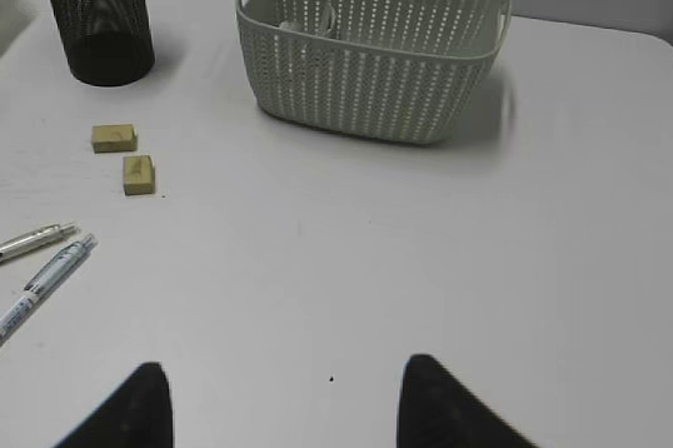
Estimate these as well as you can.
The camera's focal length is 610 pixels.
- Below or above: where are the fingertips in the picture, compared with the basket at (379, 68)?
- The fingertips appear below the basket at (379, 68) in the picture.
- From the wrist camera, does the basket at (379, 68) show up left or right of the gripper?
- Right, no doubt.
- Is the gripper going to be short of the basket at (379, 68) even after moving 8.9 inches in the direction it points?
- Yes.
